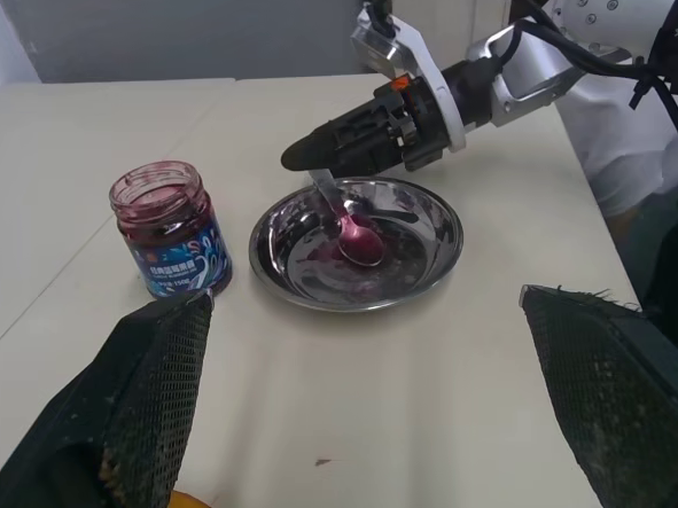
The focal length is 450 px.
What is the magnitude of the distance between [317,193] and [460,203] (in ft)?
0.366

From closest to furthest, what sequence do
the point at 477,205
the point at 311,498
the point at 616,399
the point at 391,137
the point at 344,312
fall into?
the point at 616,399 → the point at 311,498 → the point at 344,312 → the point at 391,137 → the point at 477,205

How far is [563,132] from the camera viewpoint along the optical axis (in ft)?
1.509

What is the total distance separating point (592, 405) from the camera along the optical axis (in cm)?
7.6

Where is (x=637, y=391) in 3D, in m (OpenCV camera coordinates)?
(0.043, 0.020, 0.065)

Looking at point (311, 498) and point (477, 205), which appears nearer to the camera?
point (311, 498)

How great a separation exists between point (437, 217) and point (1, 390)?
0.286 metres

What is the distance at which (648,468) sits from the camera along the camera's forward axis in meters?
0.063

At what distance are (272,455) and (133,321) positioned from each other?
0.161 m

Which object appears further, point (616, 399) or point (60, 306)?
point (60, 306)

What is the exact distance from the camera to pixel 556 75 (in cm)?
28.4

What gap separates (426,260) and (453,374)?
0.081 meters

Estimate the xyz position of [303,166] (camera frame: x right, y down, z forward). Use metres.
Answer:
(-0.025, -0.060, 0.313)

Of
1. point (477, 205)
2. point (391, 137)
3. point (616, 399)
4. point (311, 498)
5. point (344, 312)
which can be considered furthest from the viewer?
point (477, 205)

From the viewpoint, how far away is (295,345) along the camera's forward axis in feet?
0.861

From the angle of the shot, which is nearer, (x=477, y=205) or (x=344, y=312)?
(x=344, y=312)

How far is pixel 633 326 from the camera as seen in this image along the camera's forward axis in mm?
71

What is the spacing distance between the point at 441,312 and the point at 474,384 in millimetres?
52

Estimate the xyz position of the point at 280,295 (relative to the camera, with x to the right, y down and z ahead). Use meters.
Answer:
(-0.034, 0.024, 0.264)

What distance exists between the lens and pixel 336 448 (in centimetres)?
21.3

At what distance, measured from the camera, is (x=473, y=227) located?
330mm

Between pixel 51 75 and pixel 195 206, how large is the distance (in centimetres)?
72.7

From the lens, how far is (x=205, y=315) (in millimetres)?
99
